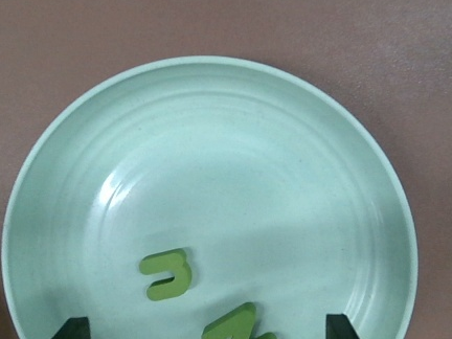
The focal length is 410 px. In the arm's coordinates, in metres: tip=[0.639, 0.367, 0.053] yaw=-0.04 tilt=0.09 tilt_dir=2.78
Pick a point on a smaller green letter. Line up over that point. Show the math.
Smaller green letter: pixel (181, 275)
Where the gripper would land: (223, 278)
Offset right in the image ≈ -0.021 m
Offset up in the image ≈ 0.003 m
Image right, in the arm's axes = (cos(yaw), sin(yaw)) = (cos(-0.04), sin(-0.04)) = (0.999, -0.040)
Image up, in the arm's axes = (-sin(yaw), cos(yaw)) = (0.040, 0.999)
Move = offset right × image right + offset up × image up = -0.021 × (0.999, -0.040) + 0.003 × (0.040, 0.999) = (-0.021, 0.004) m
New position = tip + move = (0.639, 0.367) + (-0.021, 0.004) = (0.618, 0.371) m
Length of the move = √((-0.021)² + 0.004²) = 0.021 m
Lined up before moving (within 0.02 m)? 0.021 ≥ 0.02, so no
